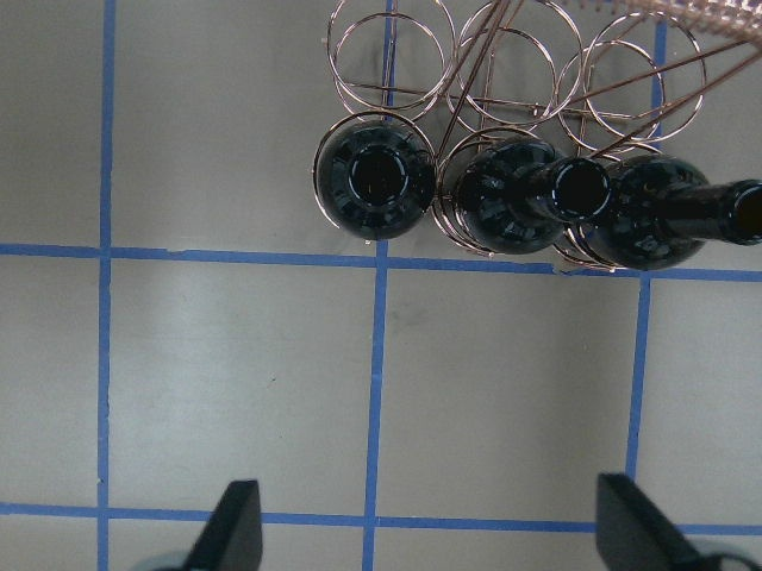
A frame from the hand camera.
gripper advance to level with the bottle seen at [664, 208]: 5.7 in
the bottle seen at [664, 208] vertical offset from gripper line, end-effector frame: 3.4 in up
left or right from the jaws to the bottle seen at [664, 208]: right
